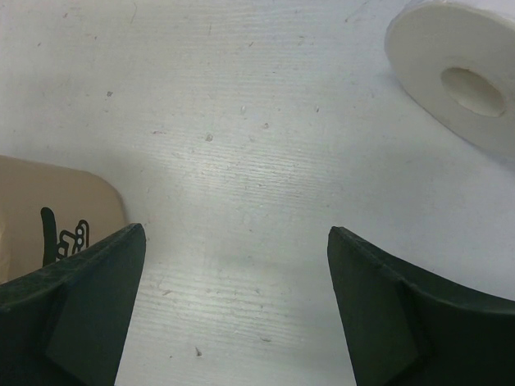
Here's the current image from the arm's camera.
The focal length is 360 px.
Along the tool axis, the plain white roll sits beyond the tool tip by 2.3in.
